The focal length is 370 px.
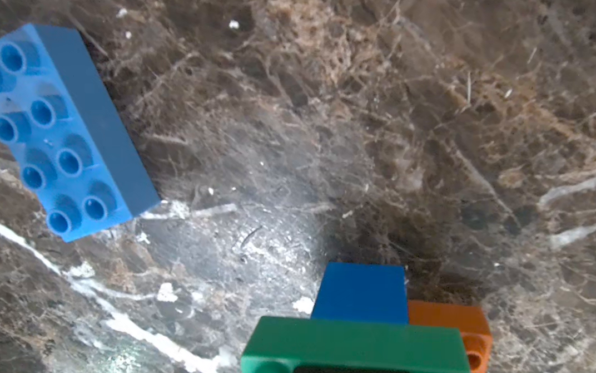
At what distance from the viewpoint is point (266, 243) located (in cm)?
15.8

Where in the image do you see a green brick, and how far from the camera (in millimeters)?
(356,353), 98 millimeters

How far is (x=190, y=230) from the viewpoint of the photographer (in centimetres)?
16.5

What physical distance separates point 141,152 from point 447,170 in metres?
0.120

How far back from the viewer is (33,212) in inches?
7.10

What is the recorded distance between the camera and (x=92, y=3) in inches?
5.92

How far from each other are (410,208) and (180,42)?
0.101 metres

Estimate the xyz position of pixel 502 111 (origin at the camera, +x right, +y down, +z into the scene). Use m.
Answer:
(0.072, -0.024, 0.125)

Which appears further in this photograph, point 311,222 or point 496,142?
point 311,222

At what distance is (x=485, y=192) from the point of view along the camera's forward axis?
0.433 feet

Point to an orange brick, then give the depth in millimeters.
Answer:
[455,316], 137 millimeters

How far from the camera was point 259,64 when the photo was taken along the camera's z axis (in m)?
0.141

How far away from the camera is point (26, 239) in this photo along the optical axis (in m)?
0.185

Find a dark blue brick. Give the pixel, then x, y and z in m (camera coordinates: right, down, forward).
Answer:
[362,293], at (0.024, 0.036, 0.130)

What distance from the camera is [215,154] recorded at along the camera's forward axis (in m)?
0.154

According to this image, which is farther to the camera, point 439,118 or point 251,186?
point 251,186

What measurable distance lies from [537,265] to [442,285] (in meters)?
0.038

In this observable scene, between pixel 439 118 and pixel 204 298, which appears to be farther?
pixel 204 298

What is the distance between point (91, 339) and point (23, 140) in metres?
0.098

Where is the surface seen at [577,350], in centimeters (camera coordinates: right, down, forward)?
(11.9, 6.5, 13.7)
